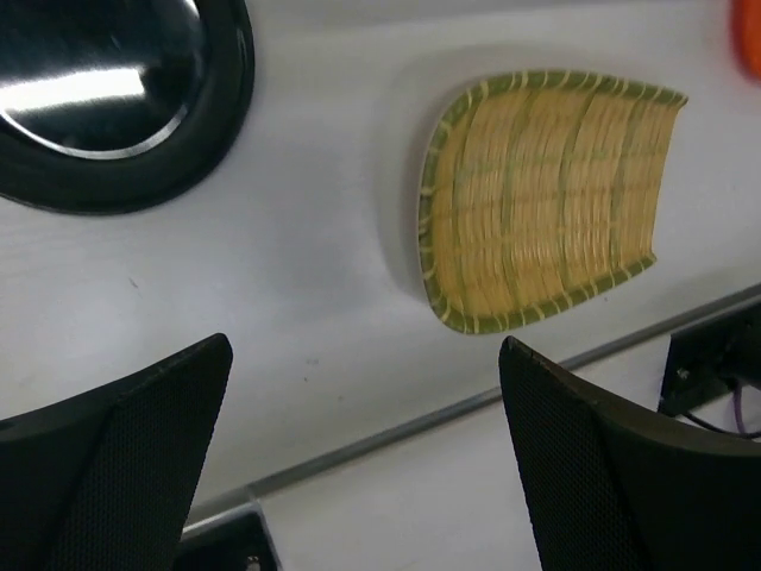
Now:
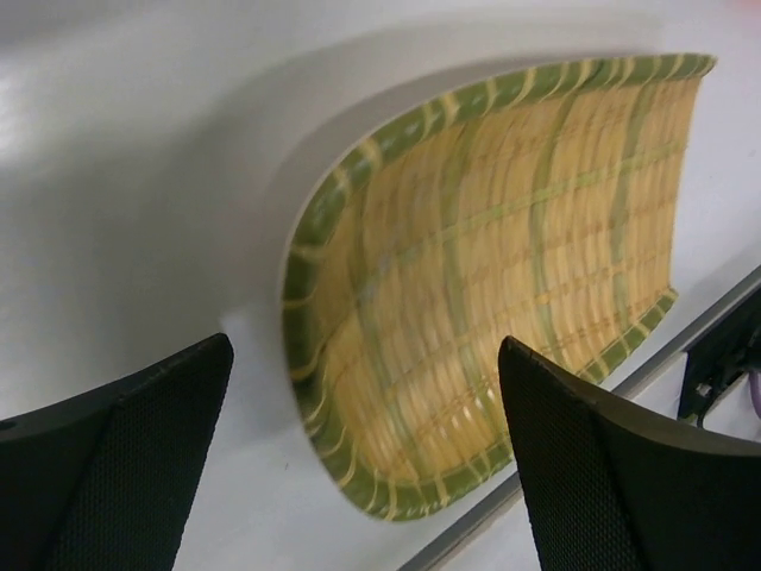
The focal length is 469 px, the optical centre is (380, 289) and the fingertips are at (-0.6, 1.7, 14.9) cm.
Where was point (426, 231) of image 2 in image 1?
[497, 155]
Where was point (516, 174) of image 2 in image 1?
[555, 137]
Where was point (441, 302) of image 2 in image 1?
[497, 209]
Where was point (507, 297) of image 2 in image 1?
[537, 221]
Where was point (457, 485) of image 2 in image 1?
[485, 326]
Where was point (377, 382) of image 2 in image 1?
[452, 238]
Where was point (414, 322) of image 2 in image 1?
[479, 214]
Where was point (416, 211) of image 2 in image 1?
[494, 140]
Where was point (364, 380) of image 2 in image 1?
[446, 233]
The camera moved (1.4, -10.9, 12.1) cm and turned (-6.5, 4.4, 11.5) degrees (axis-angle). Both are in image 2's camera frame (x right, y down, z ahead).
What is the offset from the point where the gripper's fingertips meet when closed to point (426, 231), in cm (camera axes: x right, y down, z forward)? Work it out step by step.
In image 1: (497, 155)
Lens distortion: small
With the camera's turn undone = (497, 155) rotated by (6.5, -4.4, -11.5) degrees = (429, 80)
Disparity in y = 80 - 231 = -151 px
Pixels from centre = 80 - 289 = -209 px
Depth = (focal length * move down - pixels from centre * move ahead) / disparity = (469 * (-10.9) - (-209) * 12.1) / (-151) = (-5112.1 - (-2528.9)) / (-151) = -2583.2 / (-151) = 17.1 cm
Right of the camera = (x - centre x) * depth / focal length = (426 - 380) * 17.1 / 469 = 1.7 cm
Down from the camera = (y - centre y) * depth / focal length = (231 - 289) * 17.1 / 469 = -2.1 cm
Offset = (right, down, depth) - fingertips = (1.7, -2.1, 17.1) - (-0.6, 1.7, 14.9) = (2.3, -3.8, 2.2) cm
Between the fingers? no
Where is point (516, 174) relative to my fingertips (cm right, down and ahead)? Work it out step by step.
In image 1: (555, 137)
Lens distortion: small
With the camera's turn undone = (555, 137) rotated by (6.5, -4.4, -11.5) degrees = (483, 51)
Disparity in y = 51 - 174 = -123 px
Pixels from centre = 51 - 289 = -238 px
Depth = (focal length * move down - pixels from centre * move ahead) / disparity = (469 * (-10.9) - (-238) * 12.1) / (-123) = (-5112.1 - (-2879.8)) / (-123) = -2232.3 / (-123) = 18.1 cm
Right of the camera = (x - centre x) * depth / focal length = (516 - 380) * 18.1 / 469 = 5.2 cm
Down from the camera = (y - centre y) * depth / focal length = (174 - 289) * 18.1 / 469 = -4.4 cm
Offset = (right, down, depth) - fingertips = (5.2, -4.4, 18.1) - (-0.6, 1.7, 14.9) = (5.8, -6.1, 3.2) cm
Between the fingers? no
